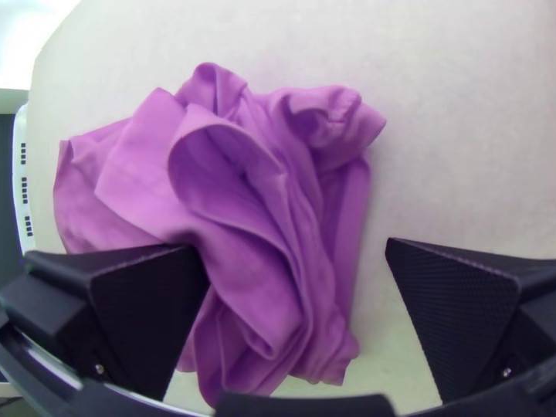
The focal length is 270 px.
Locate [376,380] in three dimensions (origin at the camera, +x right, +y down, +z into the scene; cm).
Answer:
(5.8, 11.3, 13.6)

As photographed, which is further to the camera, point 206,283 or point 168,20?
point 168,20

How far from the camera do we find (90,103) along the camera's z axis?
0.211m

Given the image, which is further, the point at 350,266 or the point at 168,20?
the point at 168,20

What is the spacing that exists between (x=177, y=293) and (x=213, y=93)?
8.0cm

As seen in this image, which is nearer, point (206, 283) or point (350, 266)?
point (206, 283)

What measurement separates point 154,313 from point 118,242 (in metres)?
0.097

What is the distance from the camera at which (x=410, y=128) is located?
0.337 ft

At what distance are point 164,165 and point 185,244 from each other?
1.36 inches

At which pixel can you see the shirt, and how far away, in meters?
(244,232), 0.093 meters

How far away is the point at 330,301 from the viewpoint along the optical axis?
0.109 m

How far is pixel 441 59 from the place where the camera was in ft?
0.290

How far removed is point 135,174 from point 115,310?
2.61 inches

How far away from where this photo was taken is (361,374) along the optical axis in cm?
13.9

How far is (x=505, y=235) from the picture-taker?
0.092 metres

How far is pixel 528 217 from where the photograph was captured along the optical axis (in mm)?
84

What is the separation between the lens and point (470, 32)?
78mm

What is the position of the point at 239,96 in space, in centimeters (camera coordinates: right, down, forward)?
(-1.7, -4.5, 10.1)
